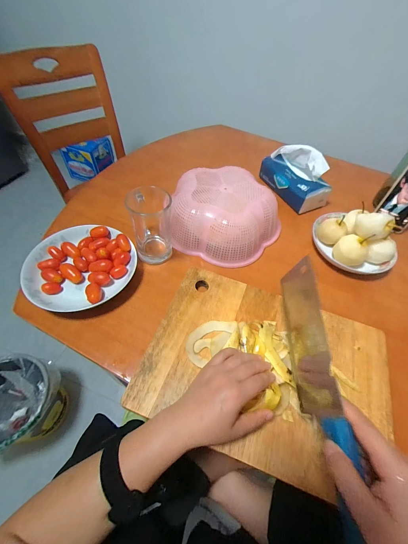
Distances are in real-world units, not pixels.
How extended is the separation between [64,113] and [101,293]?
101.5 cm

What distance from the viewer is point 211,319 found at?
0.396 m

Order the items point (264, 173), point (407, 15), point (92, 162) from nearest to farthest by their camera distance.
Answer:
point (264, 173), point (407, 15), point (92, 162)

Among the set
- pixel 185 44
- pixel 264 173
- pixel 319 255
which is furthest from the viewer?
pixel 185 44

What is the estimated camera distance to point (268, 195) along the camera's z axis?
492 millimetres

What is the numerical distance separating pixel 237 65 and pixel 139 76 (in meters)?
0.510

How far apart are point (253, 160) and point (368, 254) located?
1.352 ft

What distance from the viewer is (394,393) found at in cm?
36.1

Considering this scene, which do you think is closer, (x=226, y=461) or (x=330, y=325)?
(x=330, y=325)

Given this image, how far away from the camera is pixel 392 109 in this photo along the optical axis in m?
1.128

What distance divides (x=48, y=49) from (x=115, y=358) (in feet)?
3.733

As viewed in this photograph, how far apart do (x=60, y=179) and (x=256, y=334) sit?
1077 mm

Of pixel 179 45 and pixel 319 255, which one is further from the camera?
pixel 179 45

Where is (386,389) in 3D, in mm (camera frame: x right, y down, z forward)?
(266, 172, 347)

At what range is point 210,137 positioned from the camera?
0.791 meters

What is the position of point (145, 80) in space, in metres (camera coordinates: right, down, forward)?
(-0.304, -0.991, 1.240)

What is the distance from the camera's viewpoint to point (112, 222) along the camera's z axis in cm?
52.9

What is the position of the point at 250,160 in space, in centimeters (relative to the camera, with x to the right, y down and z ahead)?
(13.5, -32.8, 70.5)

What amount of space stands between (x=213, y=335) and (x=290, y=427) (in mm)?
157

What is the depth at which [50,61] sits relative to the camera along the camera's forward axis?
2.861ft

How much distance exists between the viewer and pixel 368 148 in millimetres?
1253

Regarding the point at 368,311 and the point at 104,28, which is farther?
the point at 104,28

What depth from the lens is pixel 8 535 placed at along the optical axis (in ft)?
0.713
